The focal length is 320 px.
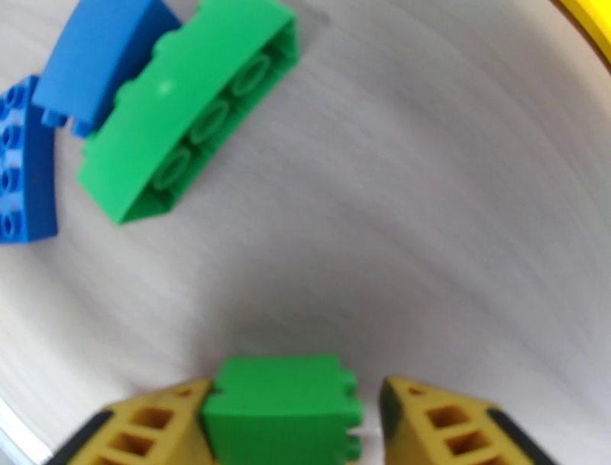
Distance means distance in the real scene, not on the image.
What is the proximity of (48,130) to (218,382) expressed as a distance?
113mm

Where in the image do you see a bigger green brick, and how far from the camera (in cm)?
(187, 115), 6.1 cm

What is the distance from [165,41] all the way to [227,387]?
93 mm

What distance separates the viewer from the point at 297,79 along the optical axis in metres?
0.088

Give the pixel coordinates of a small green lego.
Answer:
(282, 413)

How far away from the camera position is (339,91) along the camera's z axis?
0.291 feet

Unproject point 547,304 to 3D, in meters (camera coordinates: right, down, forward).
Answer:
(0.102, 0.029, 0.097)

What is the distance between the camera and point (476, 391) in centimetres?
10.3

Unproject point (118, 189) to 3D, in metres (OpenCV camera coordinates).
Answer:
(-0.042, -0.010, 0.064)

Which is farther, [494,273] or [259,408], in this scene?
[494,273]

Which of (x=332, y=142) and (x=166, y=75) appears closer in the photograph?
(x=166, y=75)

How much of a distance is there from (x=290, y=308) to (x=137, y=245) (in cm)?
5.6

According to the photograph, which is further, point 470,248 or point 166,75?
point 470,248

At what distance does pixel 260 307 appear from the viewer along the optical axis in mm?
99

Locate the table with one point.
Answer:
[428,229]

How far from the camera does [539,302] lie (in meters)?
0.097

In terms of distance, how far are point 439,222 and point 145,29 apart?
0.338ft

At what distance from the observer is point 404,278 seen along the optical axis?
0.097 metres

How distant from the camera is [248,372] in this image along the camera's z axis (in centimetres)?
9.1

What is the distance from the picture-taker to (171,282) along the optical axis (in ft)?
0.324
